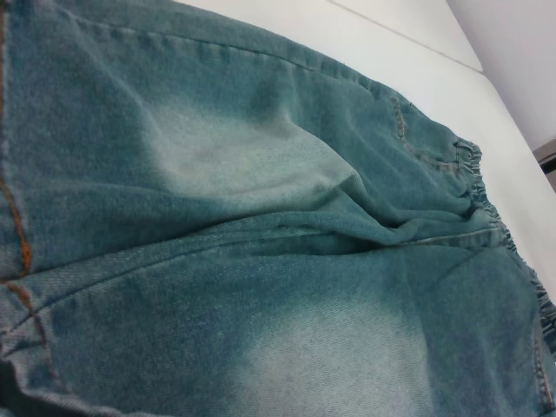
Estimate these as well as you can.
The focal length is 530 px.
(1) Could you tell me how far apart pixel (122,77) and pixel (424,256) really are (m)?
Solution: It comes to 0.234 meters.
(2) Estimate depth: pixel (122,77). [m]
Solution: Estimated at 0.282 meters.
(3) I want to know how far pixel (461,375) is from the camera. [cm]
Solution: Roughly 36.3 centimeters from the viewpoint.
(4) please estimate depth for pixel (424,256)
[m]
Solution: It's 0.377 meters away.
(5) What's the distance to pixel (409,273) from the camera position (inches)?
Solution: The depth is 14.1 inches.
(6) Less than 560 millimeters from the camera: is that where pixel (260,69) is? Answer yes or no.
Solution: Yes
